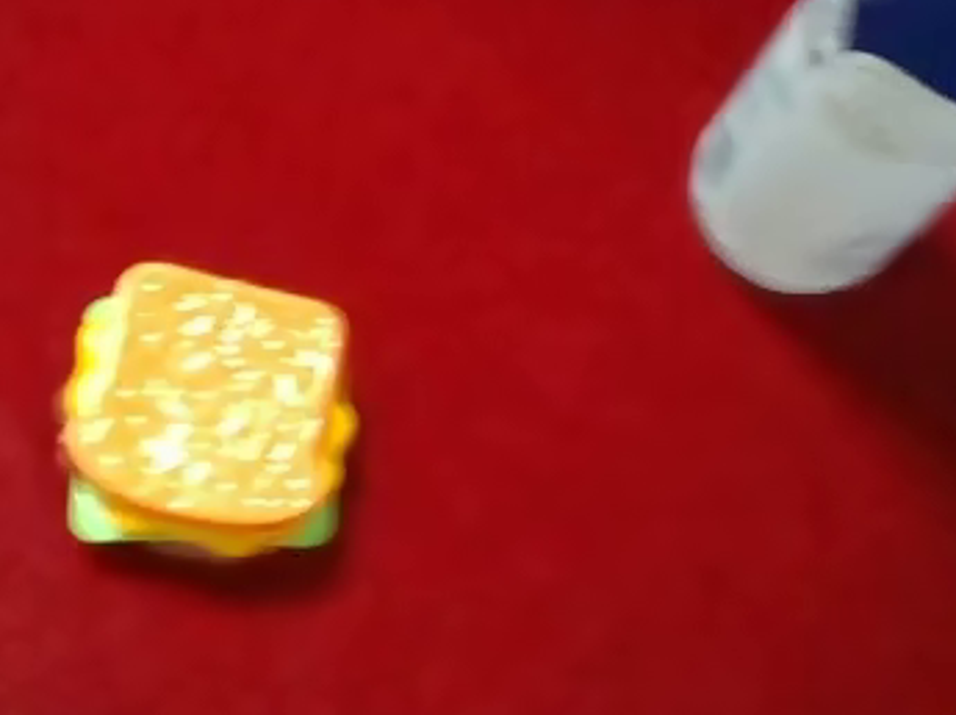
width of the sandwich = 59 mm
